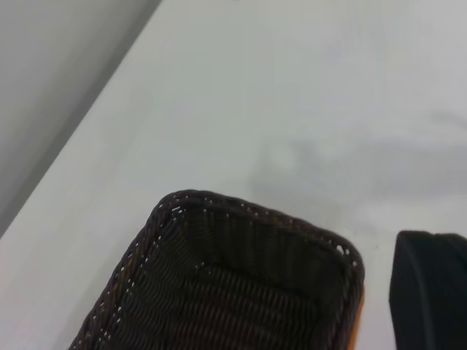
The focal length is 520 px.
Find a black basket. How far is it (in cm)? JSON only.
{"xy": [238, 282], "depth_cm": 57.4}
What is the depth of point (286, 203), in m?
0.648
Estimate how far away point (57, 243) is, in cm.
66.4
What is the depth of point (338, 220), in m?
0.623
